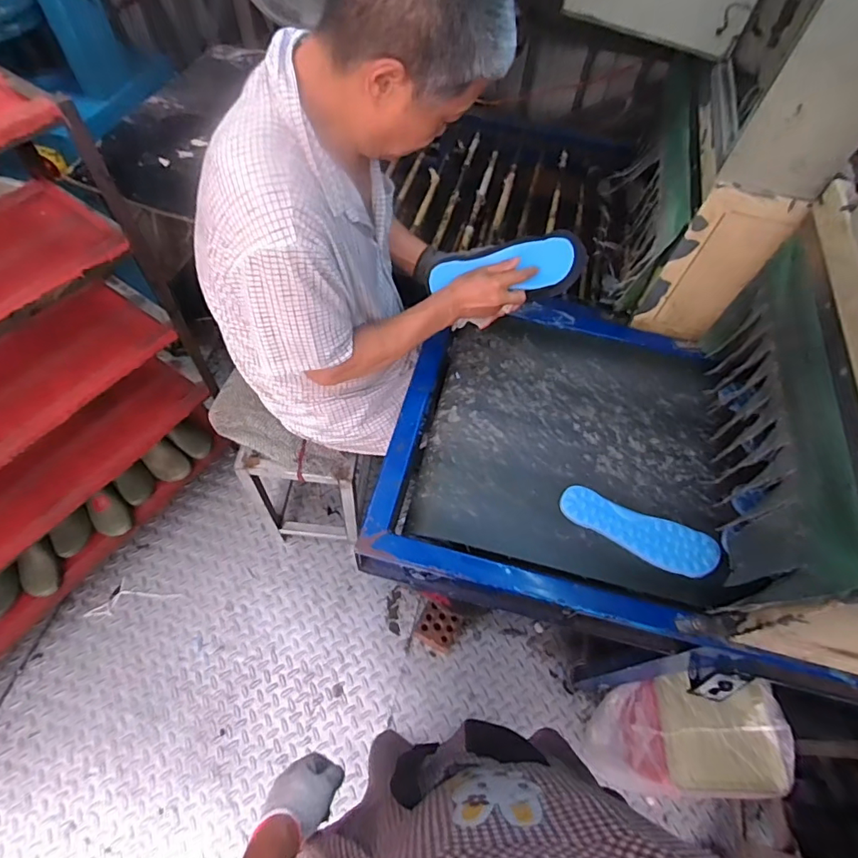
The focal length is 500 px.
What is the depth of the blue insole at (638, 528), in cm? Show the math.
Edge pixels: (559, 504), (719, 565)
Actual size ≈ 28.4 cm
Size in the image = √((719 − 559)² + (565 − 504)²) = 171 px
Depth = focal length × actual size / size in the image = 500 × 28.4 / 171 = 83.0 cm
